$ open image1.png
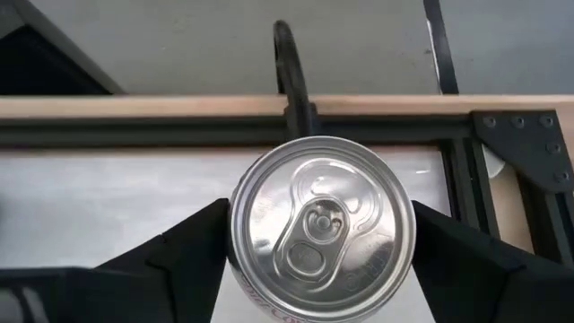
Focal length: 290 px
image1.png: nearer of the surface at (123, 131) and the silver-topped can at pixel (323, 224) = The silver-topped can at pixel (323, 224).
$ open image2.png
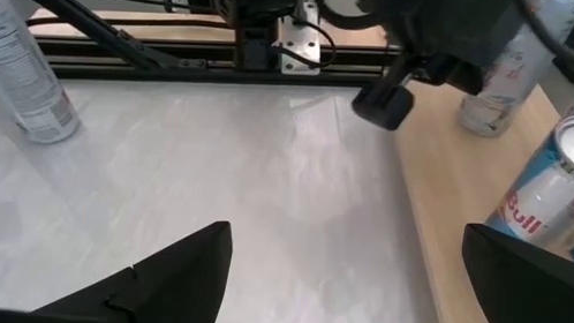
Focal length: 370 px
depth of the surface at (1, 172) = 0.406 metres.
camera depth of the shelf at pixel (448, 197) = 0.335 metres.
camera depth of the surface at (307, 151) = 0.431 metres.
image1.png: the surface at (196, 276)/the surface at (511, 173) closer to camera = The surface at (196, 276).
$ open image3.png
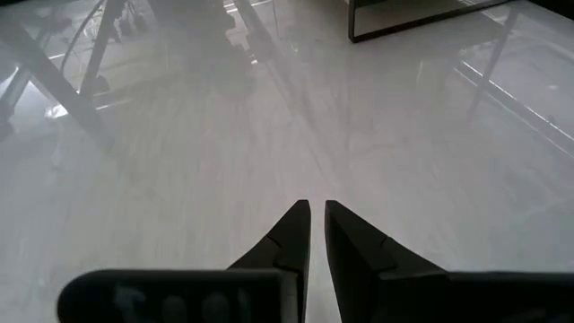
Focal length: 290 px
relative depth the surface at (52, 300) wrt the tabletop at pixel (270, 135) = -0.067 metres.
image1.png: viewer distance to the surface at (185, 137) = 0.213 metres.
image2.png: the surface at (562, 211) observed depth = 0.202 metres.
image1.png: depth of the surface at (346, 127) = 0.208 metres.
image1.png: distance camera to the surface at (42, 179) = 0.220 metres.
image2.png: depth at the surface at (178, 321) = 0.075 metres.
